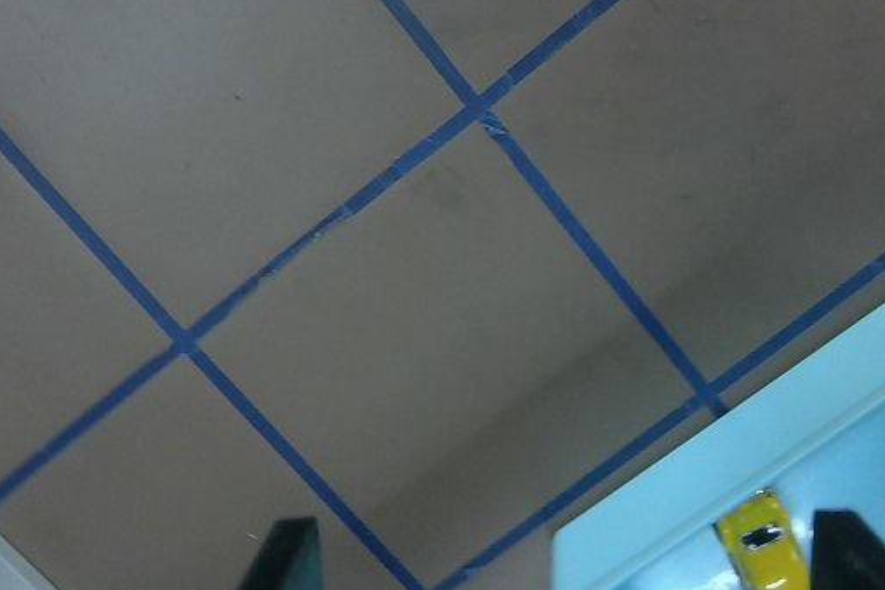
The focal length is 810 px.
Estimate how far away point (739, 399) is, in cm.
53.0
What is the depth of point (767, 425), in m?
0.48
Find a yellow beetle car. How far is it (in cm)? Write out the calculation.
Location: (758, 540)
Edge pixels: (740, 578), (800, 550)
Size in the image = √((800 − 740)² + (578 − 550)²) = 66 px
Actual size ≈ 4.2 cm
Distance from the camera = focal length × actual size ÷ size in the image = 810 × 4.2 ÷ 66 = 51.5 cm
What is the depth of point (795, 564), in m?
0.52
